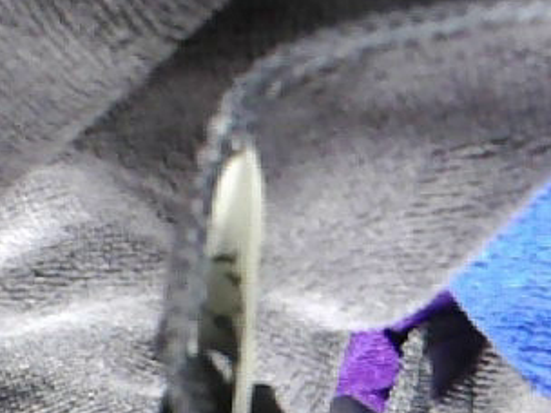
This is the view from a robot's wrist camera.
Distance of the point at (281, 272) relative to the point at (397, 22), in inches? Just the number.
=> 1.8
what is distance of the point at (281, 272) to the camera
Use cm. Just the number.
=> 13.4
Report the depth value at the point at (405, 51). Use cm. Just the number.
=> 10.4
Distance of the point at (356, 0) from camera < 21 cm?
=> Yes
